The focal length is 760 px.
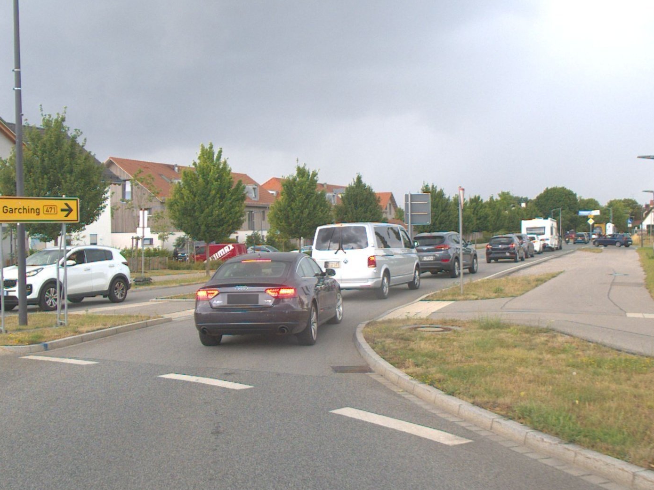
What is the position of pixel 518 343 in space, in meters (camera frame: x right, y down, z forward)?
(2.65, 1.30, 10.72)

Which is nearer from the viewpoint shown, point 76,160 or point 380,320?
point 380,320

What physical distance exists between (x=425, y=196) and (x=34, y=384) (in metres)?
66.0

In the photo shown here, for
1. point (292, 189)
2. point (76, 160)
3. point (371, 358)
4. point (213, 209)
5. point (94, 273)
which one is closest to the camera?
point (371, 358)

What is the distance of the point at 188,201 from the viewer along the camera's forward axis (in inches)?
1579

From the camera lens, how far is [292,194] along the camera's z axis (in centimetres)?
5244

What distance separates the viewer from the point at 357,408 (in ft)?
23.5

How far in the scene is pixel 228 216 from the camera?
133 feet

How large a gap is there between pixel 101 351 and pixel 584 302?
10.9 metres

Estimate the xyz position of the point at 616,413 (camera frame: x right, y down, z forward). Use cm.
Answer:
(239, 133, 640)

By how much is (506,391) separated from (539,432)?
1.48 m

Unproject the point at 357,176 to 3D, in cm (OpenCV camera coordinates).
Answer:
(256, -552, 6400)

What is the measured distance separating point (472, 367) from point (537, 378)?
793 millimetres

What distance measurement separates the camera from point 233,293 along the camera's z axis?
11.0 meters

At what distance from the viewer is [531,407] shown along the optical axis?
21.7 ft

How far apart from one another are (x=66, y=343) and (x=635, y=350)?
28.3 ft

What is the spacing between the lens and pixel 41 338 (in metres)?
12.3

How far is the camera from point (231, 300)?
10.8 metres

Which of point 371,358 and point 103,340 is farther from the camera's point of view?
point 103,340

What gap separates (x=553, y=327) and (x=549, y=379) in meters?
4.41

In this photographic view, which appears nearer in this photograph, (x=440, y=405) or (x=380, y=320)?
(x=440, y=405)

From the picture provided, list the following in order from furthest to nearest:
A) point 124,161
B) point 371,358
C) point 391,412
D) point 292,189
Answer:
point 124,161, point 292,189, point 371,358, point 391,412

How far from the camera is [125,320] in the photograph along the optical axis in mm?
15139
